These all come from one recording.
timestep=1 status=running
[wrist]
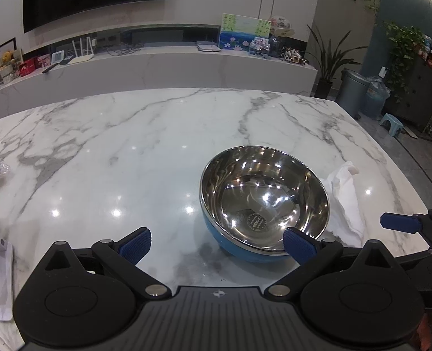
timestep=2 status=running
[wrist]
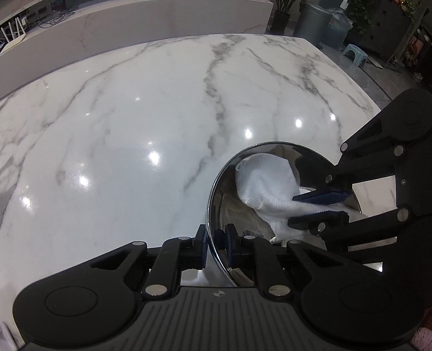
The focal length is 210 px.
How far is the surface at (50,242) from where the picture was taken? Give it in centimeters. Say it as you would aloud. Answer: sixteen centimetres
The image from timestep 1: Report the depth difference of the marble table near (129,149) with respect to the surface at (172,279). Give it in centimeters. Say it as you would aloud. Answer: thirteen centimetres
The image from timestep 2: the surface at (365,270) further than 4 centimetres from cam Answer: yes
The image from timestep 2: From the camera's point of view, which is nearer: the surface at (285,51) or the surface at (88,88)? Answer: the surface at (88,88)
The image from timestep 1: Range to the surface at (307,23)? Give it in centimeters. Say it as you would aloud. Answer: one hundred thirty-one centimetres
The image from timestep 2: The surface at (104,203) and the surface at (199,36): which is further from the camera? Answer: the surface at (199,36)
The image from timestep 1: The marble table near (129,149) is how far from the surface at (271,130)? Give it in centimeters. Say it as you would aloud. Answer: twenty-seven centimetres
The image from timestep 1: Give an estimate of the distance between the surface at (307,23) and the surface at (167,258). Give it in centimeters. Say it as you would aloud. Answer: one hundred ninety-five centimetres
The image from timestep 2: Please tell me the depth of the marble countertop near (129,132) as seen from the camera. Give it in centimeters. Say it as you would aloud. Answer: twenty-four centimetres
